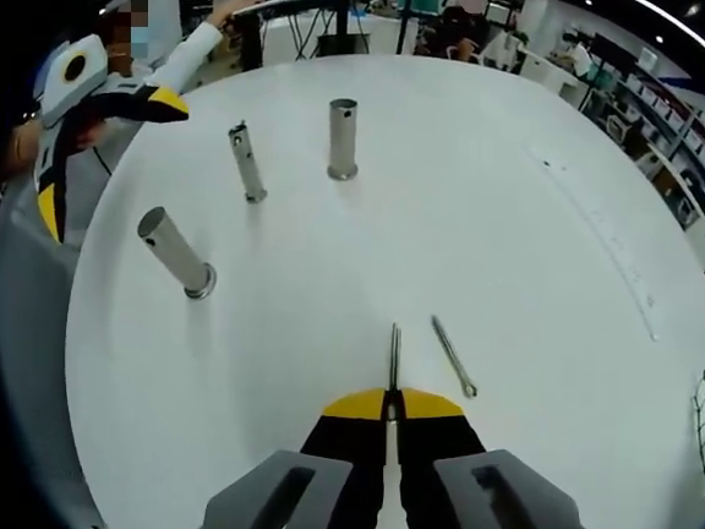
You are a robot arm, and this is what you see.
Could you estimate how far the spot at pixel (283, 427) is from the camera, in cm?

approx. 11.1 cm

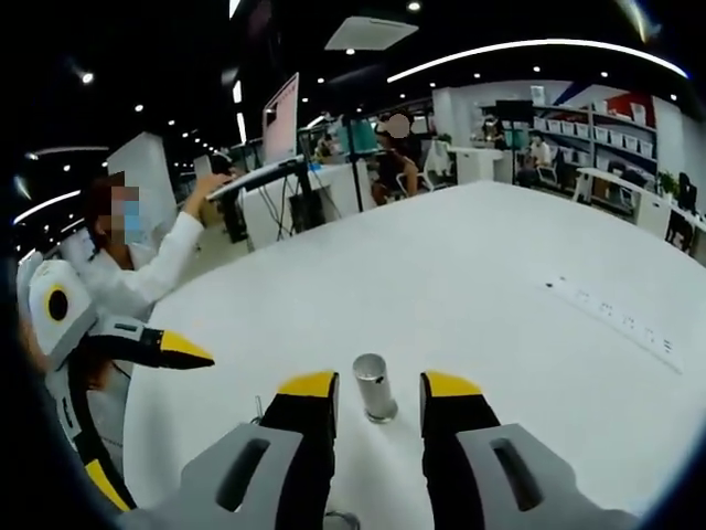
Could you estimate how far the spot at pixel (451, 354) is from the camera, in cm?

approx. 19.3 cm

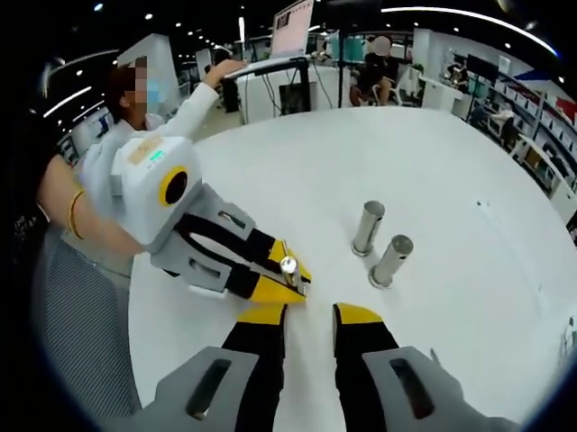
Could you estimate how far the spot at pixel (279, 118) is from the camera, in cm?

approx. 48.2 cm

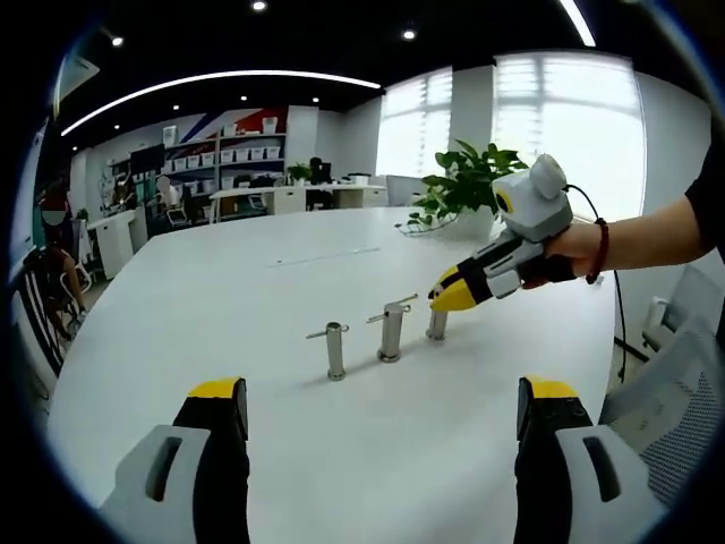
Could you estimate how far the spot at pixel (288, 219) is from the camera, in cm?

approx. 91.9 cm

